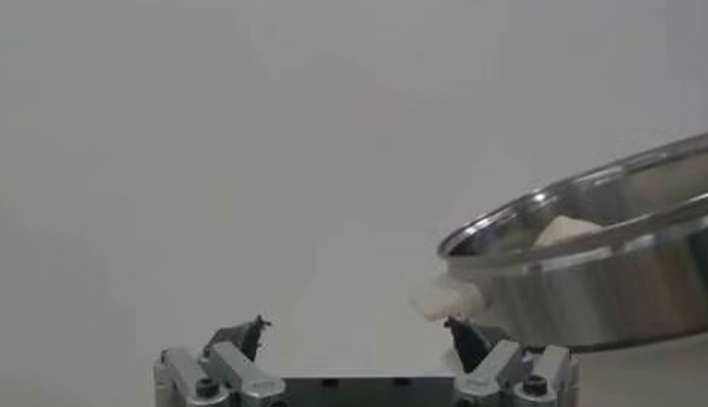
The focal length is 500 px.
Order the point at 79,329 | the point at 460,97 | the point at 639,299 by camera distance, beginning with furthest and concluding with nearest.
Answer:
the point at 460,97, the point at 79,329, the point at 639,299

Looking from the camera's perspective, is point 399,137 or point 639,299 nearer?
point 639,299

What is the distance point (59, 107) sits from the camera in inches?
25.01

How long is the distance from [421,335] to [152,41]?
554 mm

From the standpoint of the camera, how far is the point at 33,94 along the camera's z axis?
630mm

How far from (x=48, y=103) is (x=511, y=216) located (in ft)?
1.949

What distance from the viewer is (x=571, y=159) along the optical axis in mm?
763

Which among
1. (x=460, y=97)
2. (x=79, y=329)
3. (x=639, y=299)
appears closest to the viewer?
(x=639, y=299)

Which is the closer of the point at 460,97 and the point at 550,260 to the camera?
the point at 550,260

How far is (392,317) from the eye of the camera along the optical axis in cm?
71.4

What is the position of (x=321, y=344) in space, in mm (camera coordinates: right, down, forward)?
(-46, 199, 696)

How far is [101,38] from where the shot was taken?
2.122 feet

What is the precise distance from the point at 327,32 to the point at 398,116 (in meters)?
0.155

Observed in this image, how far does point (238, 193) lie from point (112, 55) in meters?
0.249

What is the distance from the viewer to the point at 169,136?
662 mm

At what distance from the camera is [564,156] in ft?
2.499

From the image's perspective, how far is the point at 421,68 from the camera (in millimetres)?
728

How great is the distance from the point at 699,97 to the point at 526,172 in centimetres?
31.3

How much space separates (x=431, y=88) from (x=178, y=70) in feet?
1.171

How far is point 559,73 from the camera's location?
2.505 feet

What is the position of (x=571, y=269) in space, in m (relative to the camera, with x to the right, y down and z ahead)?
(0.135, 0.041, 0.313)

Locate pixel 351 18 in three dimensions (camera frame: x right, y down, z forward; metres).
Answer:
(-0.004, -0.262, 0.711)

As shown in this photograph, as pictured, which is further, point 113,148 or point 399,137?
point 399,137
